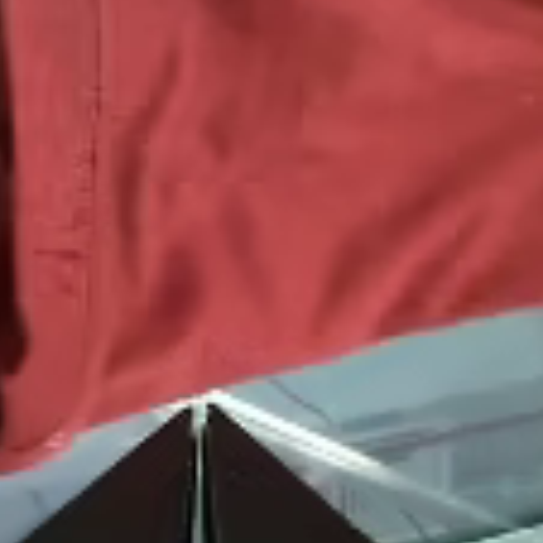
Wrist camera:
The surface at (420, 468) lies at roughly 42cm from the camera.
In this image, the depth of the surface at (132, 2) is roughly 30cm.
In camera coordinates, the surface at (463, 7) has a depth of 36cm.
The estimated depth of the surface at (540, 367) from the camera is 43cm.
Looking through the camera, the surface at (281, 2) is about 32cm away.
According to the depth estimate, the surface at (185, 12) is 31cm from the camera.
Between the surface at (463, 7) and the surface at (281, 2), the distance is 6cm.
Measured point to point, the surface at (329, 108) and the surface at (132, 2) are 7cm apart.
